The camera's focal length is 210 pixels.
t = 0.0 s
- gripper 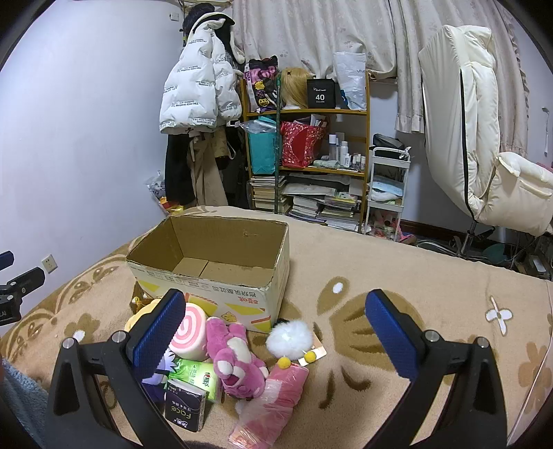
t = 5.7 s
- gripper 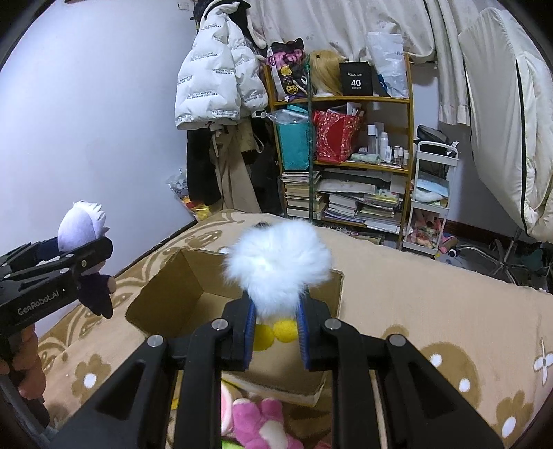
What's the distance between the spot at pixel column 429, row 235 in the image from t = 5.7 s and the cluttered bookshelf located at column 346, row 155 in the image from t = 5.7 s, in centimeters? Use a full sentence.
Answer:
The real-world distance between the spot at pixel column 429, row 235 in the image from t = 5.7 s and the cluttered bookshelf located at column 346, row 155 in the image from t = 5.7 s is approximately 59.7 cm.
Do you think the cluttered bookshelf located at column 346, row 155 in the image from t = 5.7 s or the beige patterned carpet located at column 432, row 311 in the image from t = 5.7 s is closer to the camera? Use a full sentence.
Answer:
Weighing the cluttered bookshelf located at column 346, row 155 in the image from t = 5.7 s against the beige patterned carpet located at column 432, row 311 in the image from t = 5.7 s for camera distance, the nearer is the beige patterned carpet.
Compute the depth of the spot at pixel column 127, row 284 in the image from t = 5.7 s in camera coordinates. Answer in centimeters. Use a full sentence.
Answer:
The photo places the spot at pixel column 127, row 284 in the image from t = 5.7 s at a depth of 43.2 cm.
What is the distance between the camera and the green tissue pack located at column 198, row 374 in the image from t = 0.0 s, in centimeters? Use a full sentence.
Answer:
Seen from the camera, the green tissue pack located at column 198, row 374 in the image from t = 0.0 s lies at a depth of 21.1 cm.
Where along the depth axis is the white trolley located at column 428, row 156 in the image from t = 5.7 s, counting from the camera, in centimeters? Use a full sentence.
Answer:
The camera sees the white trolley located at column 428, row 156 in the image from t = 5.7 s at a depth of 68.0 cm.
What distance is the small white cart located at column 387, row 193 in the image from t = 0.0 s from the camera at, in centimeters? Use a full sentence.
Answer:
Measured from the camera, the small white cart located at column 387, row 193 in the image from t = 0.0 s is 96.7 cm away.
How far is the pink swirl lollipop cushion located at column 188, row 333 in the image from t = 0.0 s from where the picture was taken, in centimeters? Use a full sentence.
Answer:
The pink swirl lollipop cushion located at column 188, row 333 in the image from t = 0.0 s appears at a camera distance of 24.3 cm.
